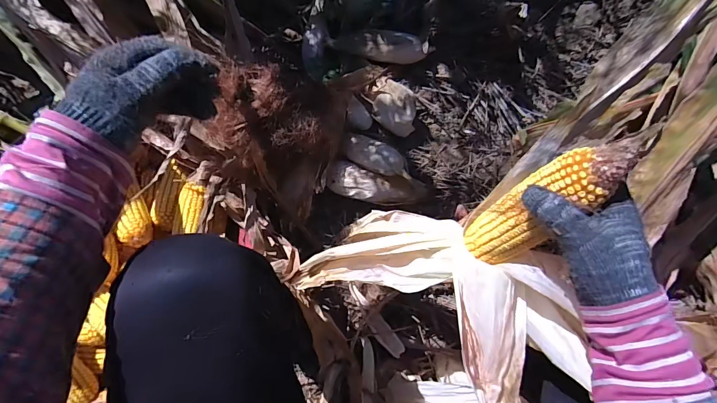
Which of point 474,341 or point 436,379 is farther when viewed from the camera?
point 436,379

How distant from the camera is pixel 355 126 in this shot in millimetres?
743

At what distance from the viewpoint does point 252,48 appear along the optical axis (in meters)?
0.715

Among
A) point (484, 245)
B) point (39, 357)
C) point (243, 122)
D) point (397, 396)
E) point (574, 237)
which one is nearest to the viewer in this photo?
point (39, 357)

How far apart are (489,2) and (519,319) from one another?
0.702 metres

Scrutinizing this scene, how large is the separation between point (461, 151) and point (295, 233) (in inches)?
15.29

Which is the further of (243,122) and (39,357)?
(243,122)

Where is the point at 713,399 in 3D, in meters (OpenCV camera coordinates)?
(0.280, 0.156, 0.290)

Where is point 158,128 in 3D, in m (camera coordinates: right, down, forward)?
(-0.338, -0.123, 0.622)

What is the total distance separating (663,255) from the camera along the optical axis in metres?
0.741

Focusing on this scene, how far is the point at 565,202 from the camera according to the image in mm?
321

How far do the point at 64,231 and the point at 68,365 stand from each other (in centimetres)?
10.6

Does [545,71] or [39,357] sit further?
[545,71]

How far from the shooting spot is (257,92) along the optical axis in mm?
596

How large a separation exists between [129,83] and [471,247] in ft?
1.264

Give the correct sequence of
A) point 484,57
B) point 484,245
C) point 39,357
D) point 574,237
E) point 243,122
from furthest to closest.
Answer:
point 484,57 → point 243,122 → point 484,245 → point 574,237 → point 39,357

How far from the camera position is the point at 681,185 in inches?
21.74

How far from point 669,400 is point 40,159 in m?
0.517

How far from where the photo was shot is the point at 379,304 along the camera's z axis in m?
0.730

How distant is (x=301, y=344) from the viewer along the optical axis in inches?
29.99

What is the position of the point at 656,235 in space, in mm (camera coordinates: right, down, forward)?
(474, 54, 586)

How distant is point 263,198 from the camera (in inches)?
27.47

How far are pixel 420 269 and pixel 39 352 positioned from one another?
1.214 ft
